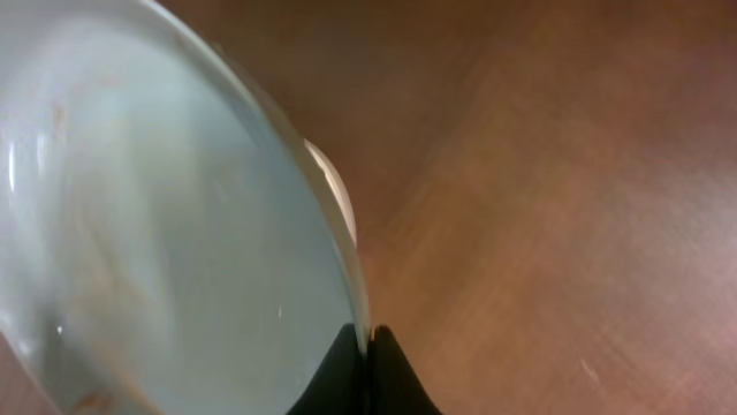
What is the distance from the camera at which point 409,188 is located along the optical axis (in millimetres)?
273

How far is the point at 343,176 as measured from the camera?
296 mm

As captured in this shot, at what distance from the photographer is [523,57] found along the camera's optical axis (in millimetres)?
245

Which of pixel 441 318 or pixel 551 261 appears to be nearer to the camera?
pixel 551 261

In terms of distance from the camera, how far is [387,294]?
0.902 feet

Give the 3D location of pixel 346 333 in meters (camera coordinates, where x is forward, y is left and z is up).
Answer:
(0.085, 0.004, -0.029)

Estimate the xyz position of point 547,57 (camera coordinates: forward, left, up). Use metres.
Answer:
(0.239, -0.118, 0.096)

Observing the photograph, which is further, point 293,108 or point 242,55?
point 242,55

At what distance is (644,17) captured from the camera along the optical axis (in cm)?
21.8

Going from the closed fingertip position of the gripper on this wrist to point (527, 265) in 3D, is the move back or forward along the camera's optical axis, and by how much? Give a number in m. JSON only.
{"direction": "forward", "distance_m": 0.142}

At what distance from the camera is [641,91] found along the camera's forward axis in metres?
0.217

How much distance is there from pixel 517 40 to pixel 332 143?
0.152 meters

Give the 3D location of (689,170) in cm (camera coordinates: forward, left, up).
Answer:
(20.6, -18.0, 2.0)

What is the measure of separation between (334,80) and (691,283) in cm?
27.0

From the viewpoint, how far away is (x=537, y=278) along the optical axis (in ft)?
0.768

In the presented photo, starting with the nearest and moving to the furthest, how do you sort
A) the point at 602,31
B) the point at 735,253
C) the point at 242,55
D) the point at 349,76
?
the point at 735,253, the point at 602,31, the point at 349,76, the point at 242,55

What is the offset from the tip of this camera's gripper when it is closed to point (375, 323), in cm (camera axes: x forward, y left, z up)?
(18.2, -0.8, -5.2)

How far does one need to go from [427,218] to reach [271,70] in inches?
7.67

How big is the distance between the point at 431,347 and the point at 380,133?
0.160 m

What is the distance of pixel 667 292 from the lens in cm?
20.7

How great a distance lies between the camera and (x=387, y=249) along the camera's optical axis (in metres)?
0.277

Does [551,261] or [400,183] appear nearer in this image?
[551,261]

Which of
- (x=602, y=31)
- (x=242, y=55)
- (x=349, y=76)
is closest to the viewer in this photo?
(x=602, y=31)

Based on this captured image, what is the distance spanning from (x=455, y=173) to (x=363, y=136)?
0.256 feet

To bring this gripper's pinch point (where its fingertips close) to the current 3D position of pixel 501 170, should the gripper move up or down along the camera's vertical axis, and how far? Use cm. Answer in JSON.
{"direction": "up", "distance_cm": 5.9}

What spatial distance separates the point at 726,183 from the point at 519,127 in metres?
0.110

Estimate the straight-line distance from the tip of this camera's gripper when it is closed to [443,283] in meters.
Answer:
0.174
